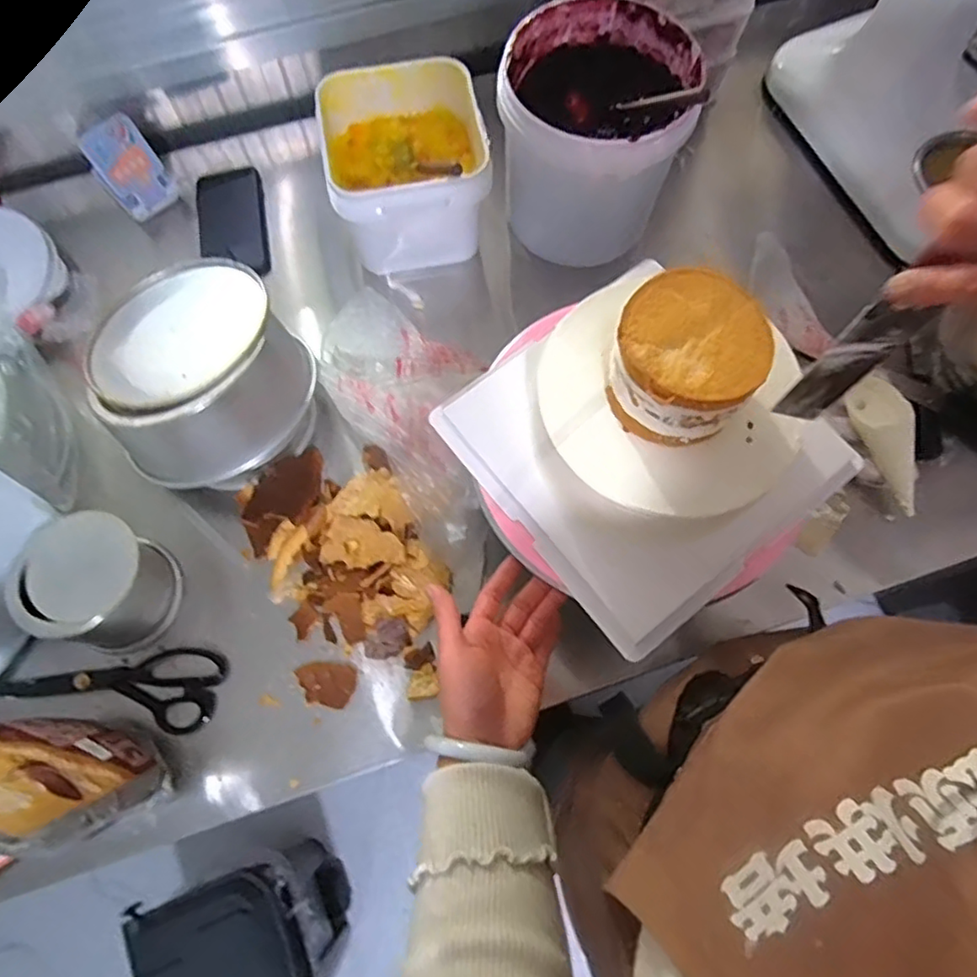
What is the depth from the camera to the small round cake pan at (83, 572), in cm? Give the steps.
Opposite edges: (4, 582), (183, 582)
Real size parallel to the image plane ≈ 16.7 cm
Size in the image = 183 - 4 = 179 px
Focal length ≈ 630 px
Distance from the camera = focal length · real size / size in the image = 630 · 16.7 / 179 = 58.8 cm
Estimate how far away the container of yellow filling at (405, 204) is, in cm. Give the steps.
Opposite edges: (401, 61), (400, 274)
Real size parallel to the image plane ≈ 24.0 cm
Size in the image = √((401 - 400)² + (274 - 61)²) = 213 px
Distance from the camera = focal length · real size / size in the image = 630 · 24.0 / 213 = 71.0 cm
